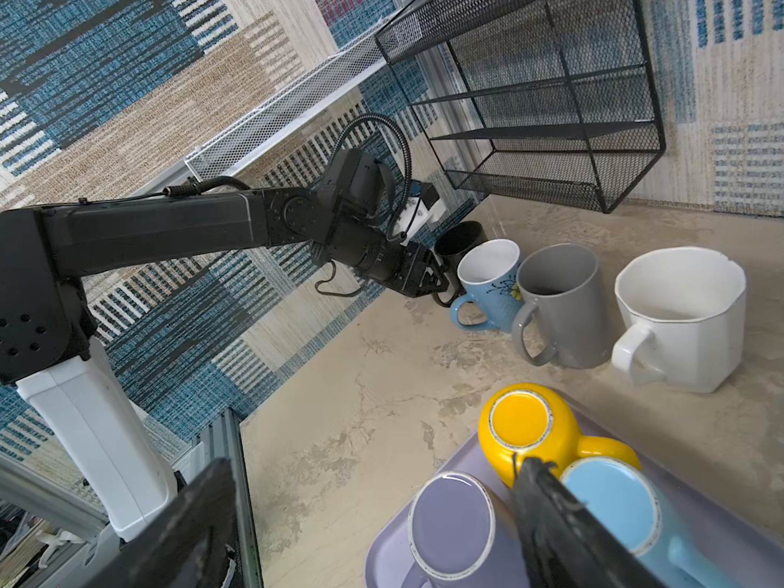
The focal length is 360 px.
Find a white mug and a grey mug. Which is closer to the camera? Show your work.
White mug: at (679, 288), depth ~ 33.0 cm
Grey mug: at (559, 273), depth ~ 41.5 cm
Compare the depths: 33.0 < 41.5
Closer to the camera: white mug
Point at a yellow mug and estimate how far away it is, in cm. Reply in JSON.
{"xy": [527, 419], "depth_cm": 29.6}
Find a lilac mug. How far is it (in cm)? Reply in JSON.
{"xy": [463, 535], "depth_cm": 27.3}
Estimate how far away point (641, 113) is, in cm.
47.0
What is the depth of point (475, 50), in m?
0.637
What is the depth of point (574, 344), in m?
0.385
